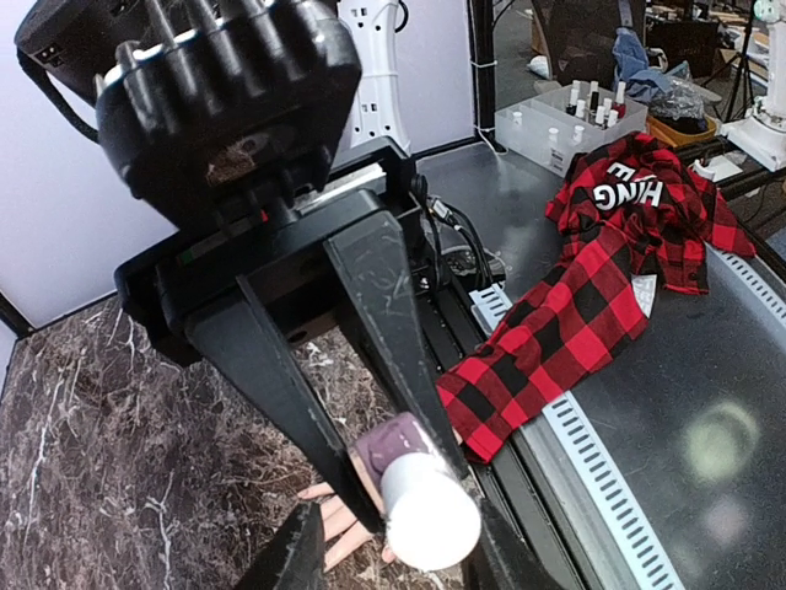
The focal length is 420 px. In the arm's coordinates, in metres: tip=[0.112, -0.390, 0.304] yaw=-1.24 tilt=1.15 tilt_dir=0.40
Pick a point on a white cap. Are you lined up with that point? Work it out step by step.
White cap: pixel (432, 515)
Where the gripper would land if lowered straight down: (393, 520)
Gap right in the picture ~ 0.012 m
Gap up in the picture ~ -0.006 m
Picture right, in the arm's axes = (cos(yaw), sin(yaw)) = (cos(-1.24), sin(-1.24)) = (0.325, -0.946)
Picture up, in the arm's axes = (-sin(yaw), cos(yaw)) = (0.946, 0.325)
Move = gap right * picture right + gap up * picture up = 0.012 * (0.325, -0.946) + (-0.006) * (0.946, 0.325) = (-0.002, -0.013) m
Goal = tip + move = (0.112, -0.390) + (-0.002, -0.013) = (0.110, -0.403) m
Length of the move = sqrt((-0.002)**2 + (-0.013)**2) = 0.013 m
Lined up (within 0.02 m)? 0.013 < 0.02, so yes
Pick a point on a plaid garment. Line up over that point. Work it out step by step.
Plaid garment: pixel (582, 316)
Where the gripper would land if lowered straight down: (393, 520)
Gap right in the picture ~ 0.178 m
Gap up in the picture ~ 0.250 m
Picture right, in the arm's axes = (cos(yaw), sin(yaw)) = (cos(-1.24), sin(-1.24)) = (0.325, -0.946)
Picture up, in the arm's axes = (-sin(yaw), cos(yaw)) = (0.946, 0.325)
Move = gap right * picture right + gap up * picture up = 0.178 * (0.325, -0.946) + 0.250 * (0.946, 0.325) = (0.294, -0.087) m
Goal = tip + move = (0.112, -0.390) + (0.294, -0.087) = (0.406, -0.477) m
Length of the move = sqrt(0.294**2 + (-0.087)**2) = 0.307 m
Already lined up (within 0.02 m)? 0.307 >= 0.02, so no
